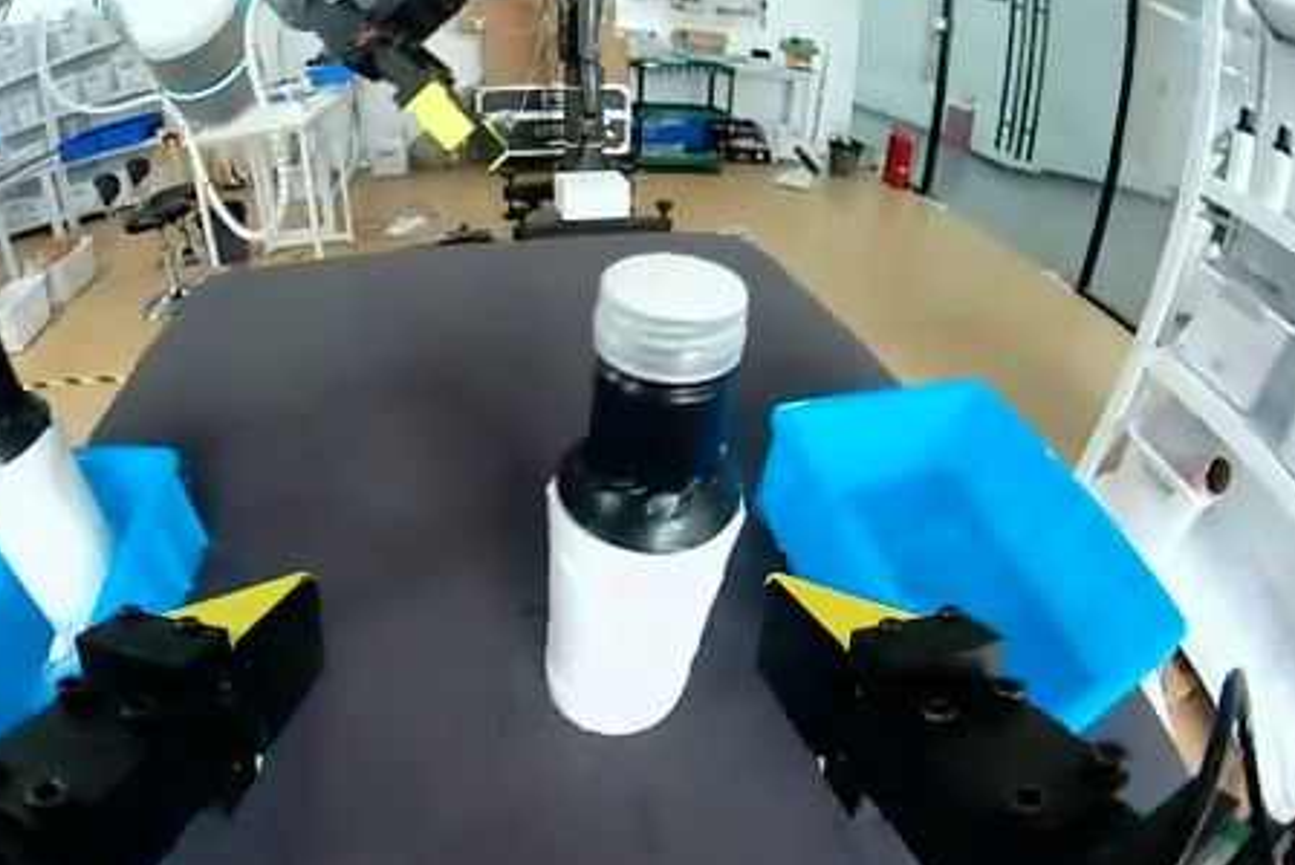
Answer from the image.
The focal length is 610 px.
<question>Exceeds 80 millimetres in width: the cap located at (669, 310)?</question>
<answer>Nope</answer>
